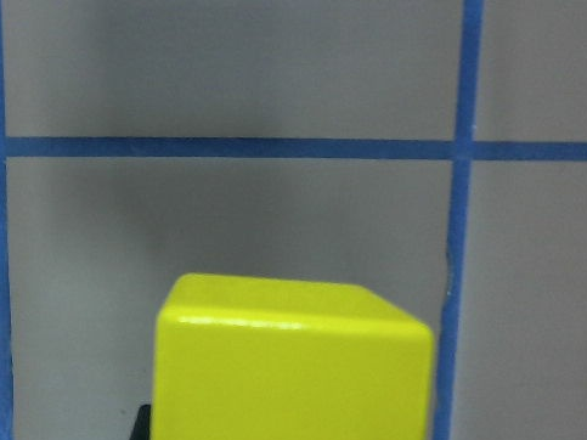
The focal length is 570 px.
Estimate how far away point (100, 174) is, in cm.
29.2
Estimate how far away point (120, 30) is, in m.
0.283
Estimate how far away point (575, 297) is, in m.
0.311
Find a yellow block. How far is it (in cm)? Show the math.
Pixel: (292, 389)
Edges: (153, 407), (424, 422)
Apparent size = √((424 − 153)² + (422 − 407)²) = 271 px
Real size ≈ 5.6 cm
Depth = focal length × real size ÷ apparent size = 570 × 5.6 ÷ 271 = 11.8 cm
